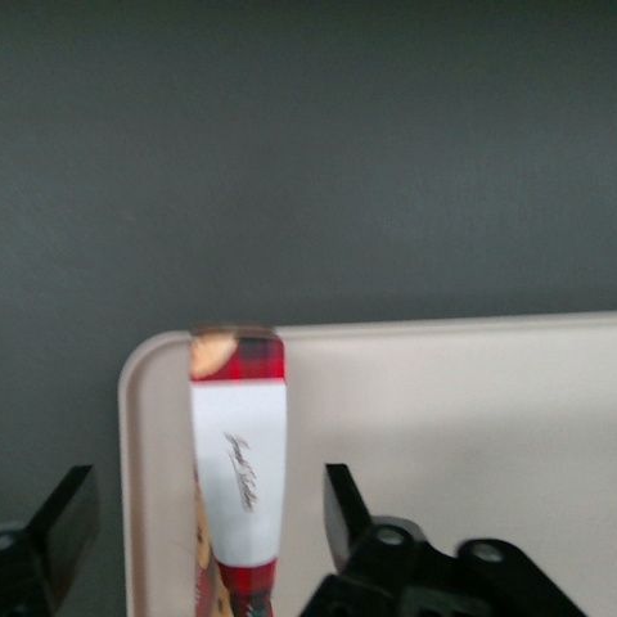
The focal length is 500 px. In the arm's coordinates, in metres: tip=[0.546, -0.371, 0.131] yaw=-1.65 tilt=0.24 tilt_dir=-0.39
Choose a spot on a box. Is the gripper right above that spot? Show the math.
Box: at (237, 482)
Where the gripper would land: (205, 460)
Error right in the picture ≈ 0.013 m
Error up in the picture ≈ -0.008 m
Picture right, in the arm's axes = (cos(yaw), sin(yaw)) = (cos(-1.65), sin(-1.65)) = (-0.079, -0.997)
Picture up, in the arm's axes = (-sin(yaw), cos(yaw)) = (0.997, -0.079)
Move = error right × picture right + error up × picture up = 0.013 × (-0.079, -0.997) + (-0.008) × (0.997, -0.079) = (-0.009, -0.012) m
New position = tip + move = (0.546, -0.371) + (-0.009, -0.012) = (0.537, -0.383) m
Distance to move = √((-0.009)² + (-0.012)²) = 0.015 m
Lined up (within 0.02 m)? 0.015 < 0.02, so yes
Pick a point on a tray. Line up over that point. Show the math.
Tray: at (471, 464)
Where the gripper would land: (205, 460)
Error right in the picture ≈ 0.159 m
Error up in the picture ≈ -0.030 m
Picture right, in the arm's axes = (cos(yaw), sin(yaw)) = (cos(-1.65), sin(-1.65)) = (-0.079, -0.997)
Picture up, in the arm's axes = (-sin(yaw), cos(yaw)) = (0.997, -0.079)
Move = error right × picture right + error up × picture up = 0.159 × (-0.079, -0.997) + (-0.030) × (0.997, -0.079) = (-0.042, -0.156) m
New position = tip + move = (0.546, -0.371) + (-0.042, -0.156) = (0.504, -0.527) m
Distance to move = √((-0.042)² + (-0.156)²) = 0.162 m
Lined up already (within 0.02 m)? 0.162 ≥ 0.02, so no
